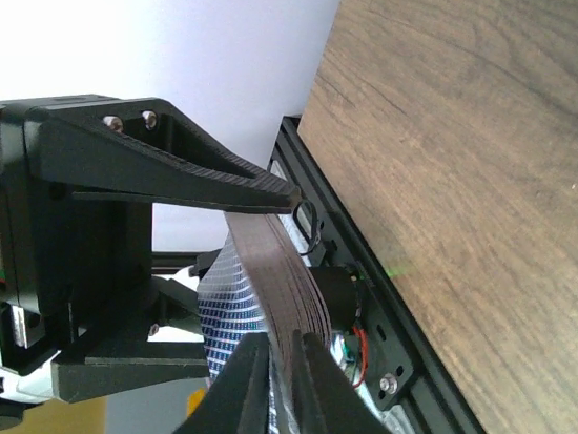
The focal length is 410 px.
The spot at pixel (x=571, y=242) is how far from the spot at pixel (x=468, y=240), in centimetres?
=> Around 6.9 centimetres, point to point.
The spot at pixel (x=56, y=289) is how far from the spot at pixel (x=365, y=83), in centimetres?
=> Around 35.0 centimetres, point to point.
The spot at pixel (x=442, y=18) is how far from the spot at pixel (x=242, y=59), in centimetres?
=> Around 28.3 centimetres, point to point.
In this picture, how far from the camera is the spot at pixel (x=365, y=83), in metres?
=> The camera is 0.409 metres from the spot at pixel (x=365, y=83).
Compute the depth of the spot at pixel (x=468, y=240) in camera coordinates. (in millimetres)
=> Somewhere near 287 millimetres.
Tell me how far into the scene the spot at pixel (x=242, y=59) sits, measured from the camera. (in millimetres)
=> Roughly 527 millimetres.
